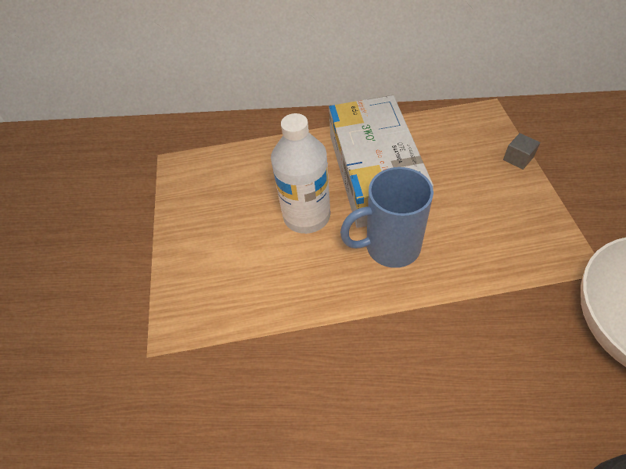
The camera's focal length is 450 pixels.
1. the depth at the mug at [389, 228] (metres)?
0.514 m.
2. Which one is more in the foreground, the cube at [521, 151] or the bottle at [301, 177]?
The bottle.
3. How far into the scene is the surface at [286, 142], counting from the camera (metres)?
0.516 m.
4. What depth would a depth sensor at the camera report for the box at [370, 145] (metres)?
0.619 m.
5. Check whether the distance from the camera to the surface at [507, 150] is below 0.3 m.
Nope.
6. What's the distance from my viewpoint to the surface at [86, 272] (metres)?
0.611 m.
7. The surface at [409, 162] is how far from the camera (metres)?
0.596 m.
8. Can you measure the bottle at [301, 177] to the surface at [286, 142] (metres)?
0.043 m.
